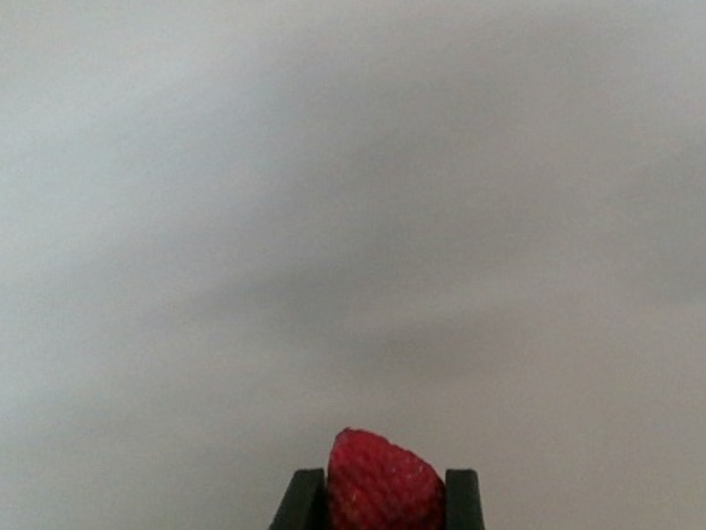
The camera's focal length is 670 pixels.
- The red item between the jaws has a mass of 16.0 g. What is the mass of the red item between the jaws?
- The red item has a mass of 16.0 g.
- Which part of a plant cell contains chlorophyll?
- The chloroplast
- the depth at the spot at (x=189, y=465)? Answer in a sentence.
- The range from the camera to the spot at (x=189, y=465) is 35.3 cm.
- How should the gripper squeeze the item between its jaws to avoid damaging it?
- Gently, with light pressure
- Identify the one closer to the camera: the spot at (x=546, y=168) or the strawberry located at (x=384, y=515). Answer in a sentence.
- Comparing the spot at (x=546, y=168) and the strawberry located at (x=384, y=515), the smaller distance from the camera belongs to the strawberry located at (x=384, y=515).
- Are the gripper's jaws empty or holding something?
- Holding something
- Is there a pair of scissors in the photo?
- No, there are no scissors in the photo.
